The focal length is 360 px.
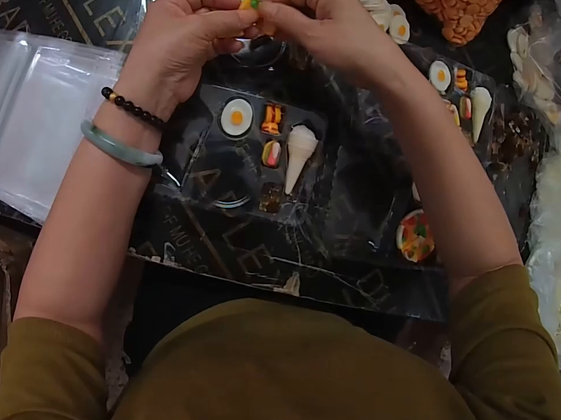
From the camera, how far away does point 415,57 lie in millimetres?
375

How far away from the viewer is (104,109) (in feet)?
0.753

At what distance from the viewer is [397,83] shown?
9.42 inches

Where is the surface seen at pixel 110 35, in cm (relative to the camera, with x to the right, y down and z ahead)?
(-17.0, -18.5, 30.6)

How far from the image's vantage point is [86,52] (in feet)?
0.996

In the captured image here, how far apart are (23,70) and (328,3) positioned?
311mm

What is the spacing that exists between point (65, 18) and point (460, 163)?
0.408m

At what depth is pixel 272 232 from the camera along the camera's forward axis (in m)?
0.364

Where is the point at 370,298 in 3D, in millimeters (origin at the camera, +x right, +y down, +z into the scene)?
(106, 101, 393)

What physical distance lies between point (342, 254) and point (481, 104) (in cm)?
25.7

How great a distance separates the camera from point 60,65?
0.297m

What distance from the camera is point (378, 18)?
1.115 feet

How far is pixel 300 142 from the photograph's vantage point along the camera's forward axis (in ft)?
1.106

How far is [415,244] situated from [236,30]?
284mm

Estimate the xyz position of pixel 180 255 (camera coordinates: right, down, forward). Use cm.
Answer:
(-10.1, 4.6, 34.8)

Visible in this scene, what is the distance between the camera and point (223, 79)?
0.344m
